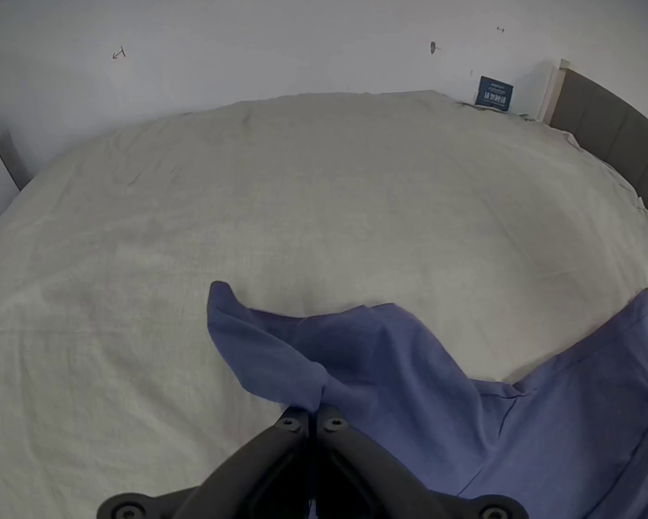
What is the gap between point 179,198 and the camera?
314 mm

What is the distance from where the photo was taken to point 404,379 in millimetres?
143

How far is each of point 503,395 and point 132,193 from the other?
51.1 cm

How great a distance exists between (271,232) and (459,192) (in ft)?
0.845

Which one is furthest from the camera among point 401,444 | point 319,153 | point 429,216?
point 319,153

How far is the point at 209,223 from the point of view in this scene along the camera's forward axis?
27.7 centimetres

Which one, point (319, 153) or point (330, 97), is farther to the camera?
point (330, 97)

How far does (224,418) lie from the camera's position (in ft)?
0.496

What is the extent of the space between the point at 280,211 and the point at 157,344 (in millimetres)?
183

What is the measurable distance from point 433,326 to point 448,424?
0.085m

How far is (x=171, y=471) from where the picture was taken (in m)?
0.122

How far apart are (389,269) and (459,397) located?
128mm

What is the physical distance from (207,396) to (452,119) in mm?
735

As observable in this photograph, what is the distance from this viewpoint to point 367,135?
0.445 m

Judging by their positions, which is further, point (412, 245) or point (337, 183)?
point (337, 183)

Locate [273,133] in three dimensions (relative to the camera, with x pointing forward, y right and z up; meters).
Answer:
(0.452, -0.090, 0.234)

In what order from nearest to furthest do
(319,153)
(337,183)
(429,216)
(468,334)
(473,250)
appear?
1. (468,334)
2. (473,250)
3. (429,216)
4. (337,183)
5. (319,153)

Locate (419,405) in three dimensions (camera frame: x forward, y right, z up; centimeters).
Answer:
(13.5, 5.8, -8.5)

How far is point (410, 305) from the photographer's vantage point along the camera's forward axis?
21.4cm

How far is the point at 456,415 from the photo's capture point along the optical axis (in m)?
0.135

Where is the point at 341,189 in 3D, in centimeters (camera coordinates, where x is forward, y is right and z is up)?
(32.0, 2.1, 8.6)

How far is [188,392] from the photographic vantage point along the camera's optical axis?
16.1 centimetres
